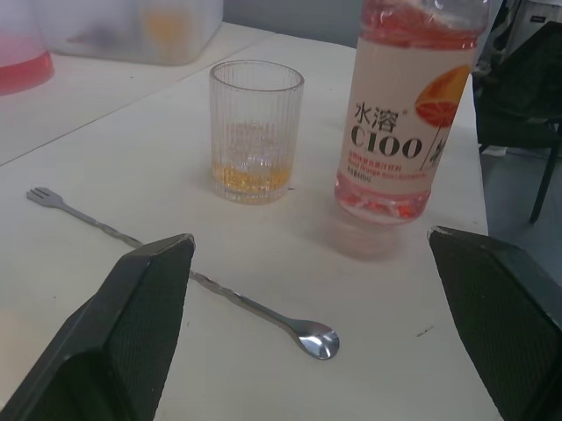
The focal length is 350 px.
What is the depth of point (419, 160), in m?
0.20
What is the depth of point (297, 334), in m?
0.19
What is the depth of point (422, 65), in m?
0.17
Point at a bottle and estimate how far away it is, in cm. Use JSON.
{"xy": [416, 48], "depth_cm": 17.0}
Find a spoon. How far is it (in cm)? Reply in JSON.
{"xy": [314, 338], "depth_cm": 19.0}
